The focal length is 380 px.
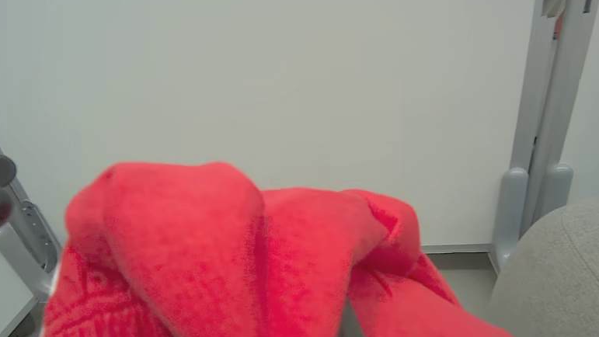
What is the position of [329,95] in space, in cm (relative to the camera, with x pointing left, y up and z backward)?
(-4.8, 11.4, -62.5)

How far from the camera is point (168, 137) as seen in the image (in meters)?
0.688

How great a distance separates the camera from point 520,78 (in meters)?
0.588

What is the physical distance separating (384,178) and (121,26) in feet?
1.631

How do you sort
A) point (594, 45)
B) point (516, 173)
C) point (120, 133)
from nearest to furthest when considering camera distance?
point (594, 45)
point (516, 173)
point (120, 133)

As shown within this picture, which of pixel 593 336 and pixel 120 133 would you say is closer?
pixel 593 336

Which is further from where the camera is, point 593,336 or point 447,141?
point 447,141

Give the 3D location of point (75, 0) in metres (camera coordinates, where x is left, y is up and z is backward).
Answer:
(0.347, 0.261, -0.596)

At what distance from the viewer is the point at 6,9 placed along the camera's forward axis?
0.612 metres

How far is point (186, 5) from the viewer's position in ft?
1.924

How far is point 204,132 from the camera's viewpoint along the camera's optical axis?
0.676 m

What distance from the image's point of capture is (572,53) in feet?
1.859

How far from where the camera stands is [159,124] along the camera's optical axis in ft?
2.224

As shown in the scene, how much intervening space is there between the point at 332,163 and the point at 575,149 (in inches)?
15.04

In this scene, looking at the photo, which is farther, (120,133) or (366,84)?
(120,133)

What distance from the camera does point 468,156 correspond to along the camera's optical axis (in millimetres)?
644

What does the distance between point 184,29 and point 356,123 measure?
1.007 feet

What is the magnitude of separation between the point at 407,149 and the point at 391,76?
0.408ft

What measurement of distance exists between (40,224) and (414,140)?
0.798 m

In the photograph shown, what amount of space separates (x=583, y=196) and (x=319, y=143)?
1.483 feet

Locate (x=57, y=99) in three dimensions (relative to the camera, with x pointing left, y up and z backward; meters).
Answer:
(0.435, 0.125, -0.675)

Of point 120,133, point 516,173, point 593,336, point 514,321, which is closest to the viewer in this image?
point 593,336

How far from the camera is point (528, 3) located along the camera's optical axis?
0.546m
